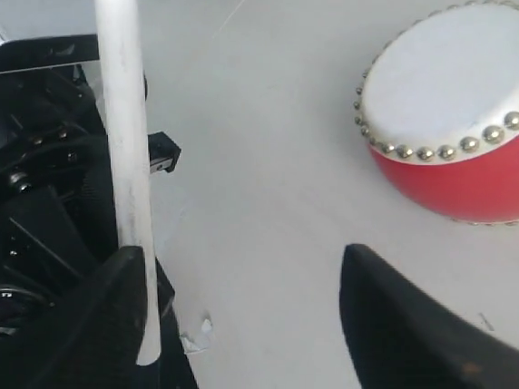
As viewed from the wrist camera, by how much is the drum above or below the gripper's line? Measure in millimetres.
15 mm up.

how much do we shift the wrist sideways to center the fingers on the drum
[A] 117 mm to the right
[B] 117 mm to the left
A

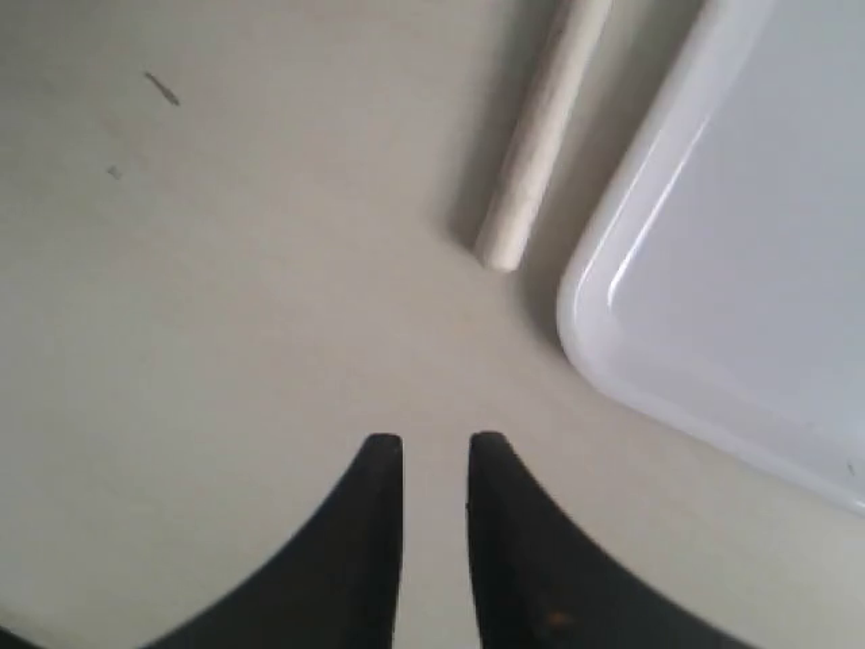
As viewed from the wrist camera, by how much is the loose drumstick at (541,134) above or below the gripper's line?
[A] 49 mm up
[B] 49 mm down
A

how much do we shift the wrist sideways to center the fingers on the loose drumstick at (541,134)
[A] 33 mm to the right
[B] 33 mm to the left
A

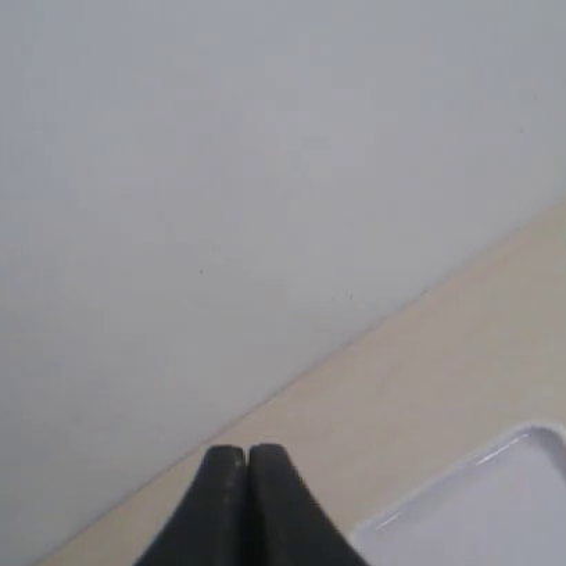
As viewed from the wrist camera, by how much is the tray at (520,555) above or below the gripper's line?
[A] 207 mm down
[B] 207 mm up
A

how much do we shift the wrist sideways to center the fingers on the tray at (520,555)
[A] 166 mm to the left
[B] 166 mm to the right
B

